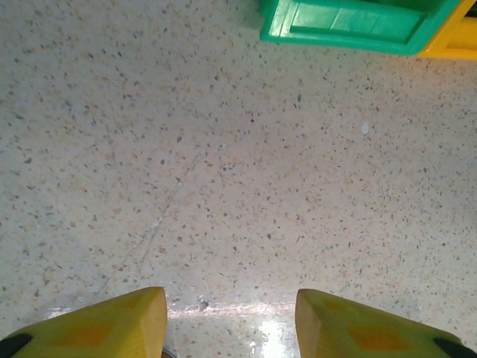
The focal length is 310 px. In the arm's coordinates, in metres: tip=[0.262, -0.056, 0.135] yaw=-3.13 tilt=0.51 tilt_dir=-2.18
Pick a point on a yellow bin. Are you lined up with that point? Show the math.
Yellow bin: pixel (459, 41)
Going straight down, the gripper lands at: (174, 229)
Gap right in the image ≈ 0.198 m
Gap up in the image ≈ 0.134 m
Image right, in the arm's axes = (cos(yaw), sin(yaw)) = (cos(-3.13), sin(-3.13)) = (-1.000, -0.012)
Image up, in the arm's axes = (-sin(yaw), cos(yaw)) = (0.012, -1.000)
Move = gap right × image right + gap up × image up = 0.198 × (-1.000, -0.012) + 0.134 × (0.012, -1.000) = (-0.196, -0.136) m
New position = tip + move = (0.262, -0.056) + (-0.196, -0.136) = (0.066, -0.192) m
Length of the move = √((-0.196)² + (-0.136)²) = 0.239 m
Lined up (within 0.02 m)? 0.239 ≥ 0.02, so no
